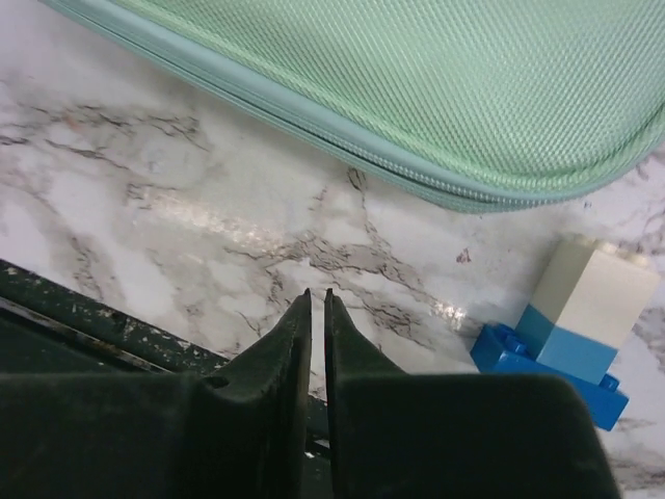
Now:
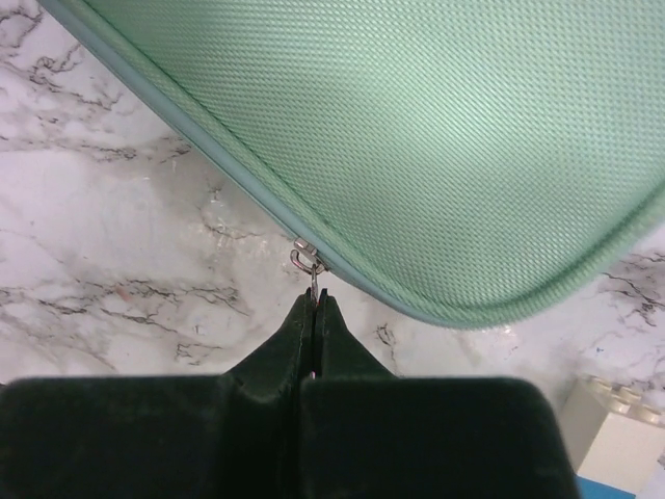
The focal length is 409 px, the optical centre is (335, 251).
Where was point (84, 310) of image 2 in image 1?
[25, 140]
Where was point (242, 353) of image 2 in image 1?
[199, 197]
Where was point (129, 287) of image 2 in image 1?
[77, 114]
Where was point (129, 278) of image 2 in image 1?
[79, 103]
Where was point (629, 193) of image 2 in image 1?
out of view
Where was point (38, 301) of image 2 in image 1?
out of view
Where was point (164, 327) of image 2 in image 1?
[115, 164]
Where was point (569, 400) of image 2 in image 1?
[552, 262]
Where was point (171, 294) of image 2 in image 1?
[125, 124]
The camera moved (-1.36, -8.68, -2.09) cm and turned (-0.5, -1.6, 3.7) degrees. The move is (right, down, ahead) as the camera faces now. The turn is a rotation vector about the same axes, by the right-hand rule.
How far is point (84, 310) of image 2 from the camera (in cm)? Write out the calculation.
In image 1: (25, 140)
Lens distortion: small
Without the rotation = (25, 140) rotated by (0.5, 1.6, -3.7) degrees = (36, 158)
Parallax in y = 158 - 310 = -152 px
Pixels from centre = 158 - 251 = -93 px
Depth = (focal length * move down - pixels from centre * move ahead) / parallax = (409 * (-8.68) - (-93) * (-2.09)) / (-152) = (-3550.12 - 194.37) / (-152) = -3744.49 / (-152) = 24.6 cm
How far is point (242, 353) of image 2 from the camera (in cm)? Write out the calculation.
In image 1: (199, 197)
Lens distortion: small
Without the rotation = (199, 197) rotated by (0.5, 1.6, -3.7) degrees = (208, 202)
Parallax in y = 202 - 353 = -151 px
Pixels from centre = 202 - 251 = -49 px
Depth = (focal length * move down - pixels from centre * move ahead) / parallax = (409 * (-8.68) - (-49) * (-2.09)) / (-151) = (-3550.12 - 102.41) / (-151) = -3652.53 / (-151) = 24.2 cm
